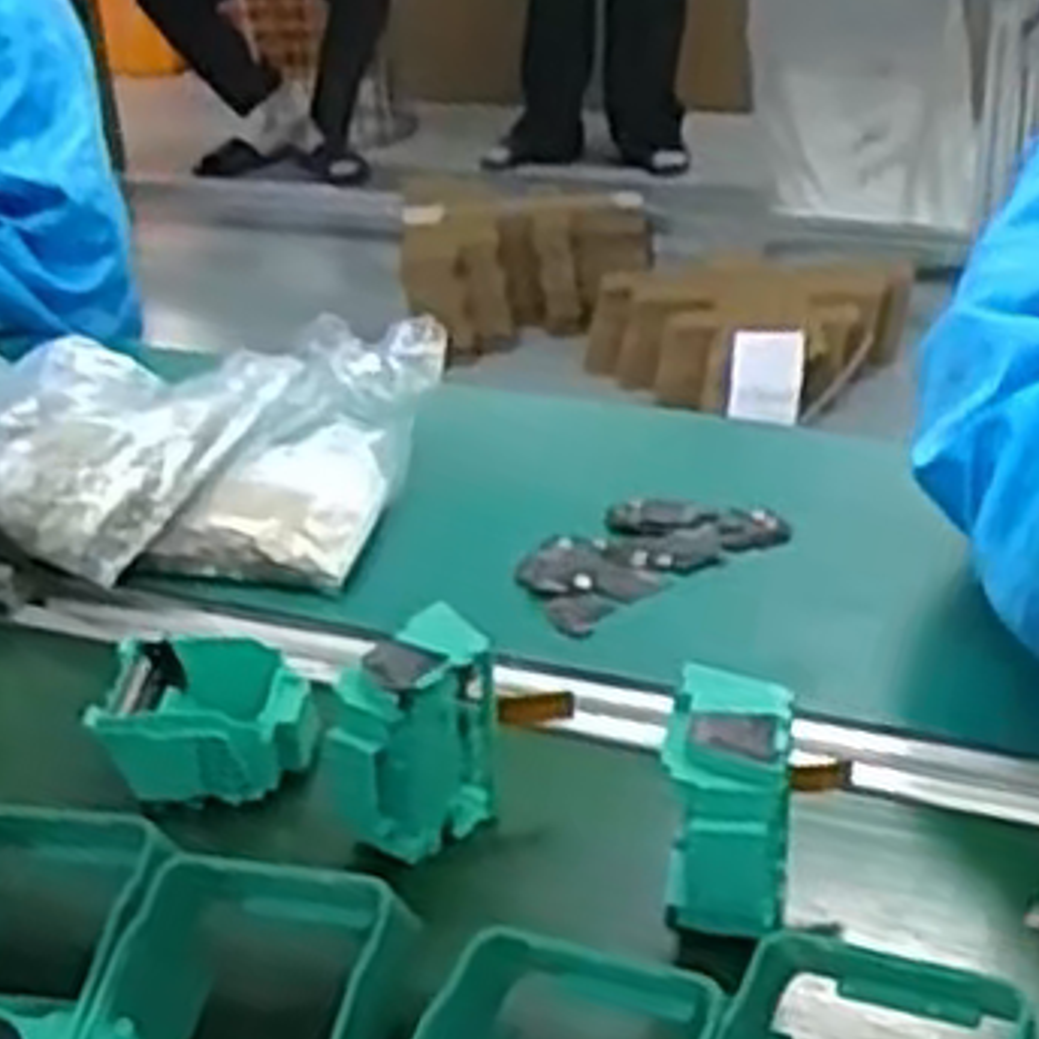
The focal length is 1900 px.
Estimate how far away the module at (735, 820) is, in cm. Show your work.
Opposite edges: (730, 672), (722, 939)
Real size ≈ 9.1 cm
Apparent size = √((730 − 722)² + (939 − 672)²) = 267 px
Depth = focal length × real size / apparent size = 1900 × 9.1 / 267 = 64.8 cm
